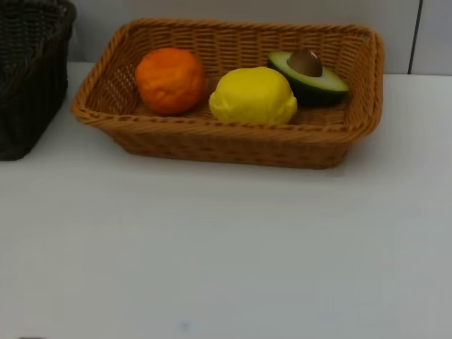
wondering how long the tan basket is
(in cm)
Around 29.8 cm, longest side.
